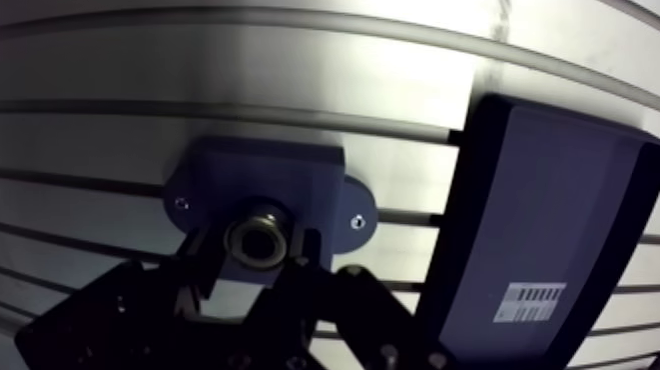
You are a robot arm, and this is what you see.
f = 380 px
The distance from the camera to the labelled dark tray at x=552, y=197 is 20.0cm.
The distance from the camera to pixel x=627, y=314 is 25.5cm.
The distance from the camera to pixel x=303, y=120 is 19.5cm.
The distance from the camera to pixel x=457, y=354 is 25.4cm.
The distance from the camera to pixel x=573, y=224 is 20.7cm.
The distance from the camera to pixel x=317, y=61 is 17.7cm.
